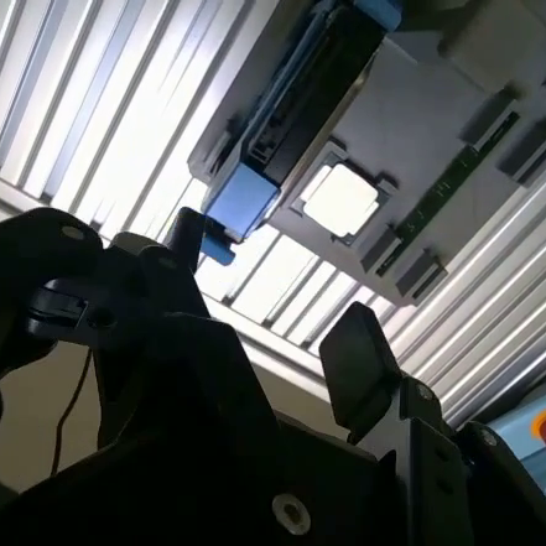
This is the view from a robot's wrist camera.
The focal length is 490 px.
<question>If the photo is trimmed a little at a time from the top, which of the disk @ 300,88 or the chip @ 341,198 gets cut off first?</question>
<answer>the disk</answer>
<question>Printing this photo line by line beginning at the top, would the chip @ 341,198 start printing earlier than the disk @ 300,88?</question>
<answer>no</answer>
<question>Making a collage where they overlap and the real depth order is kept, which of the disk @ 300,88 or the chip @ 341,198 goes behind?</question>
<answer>the chip</answer>
